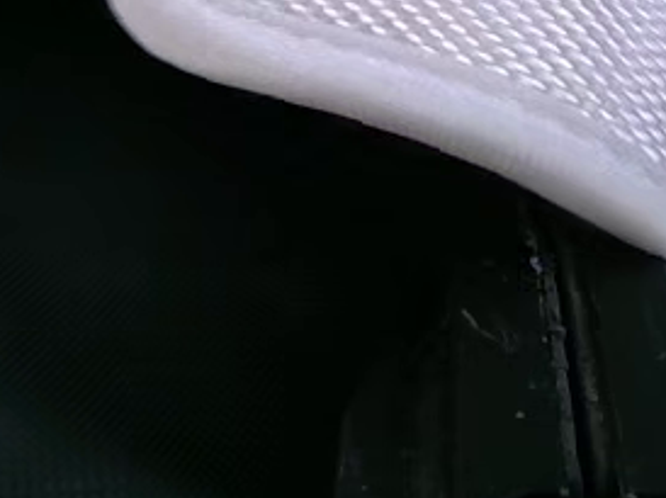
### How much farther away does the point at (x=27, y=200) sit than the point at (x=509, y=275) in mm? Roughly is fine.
31

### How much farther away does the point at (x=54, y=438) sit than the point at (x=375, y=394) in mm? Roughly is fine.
24

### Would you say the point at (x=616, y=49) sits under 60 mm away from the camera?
no

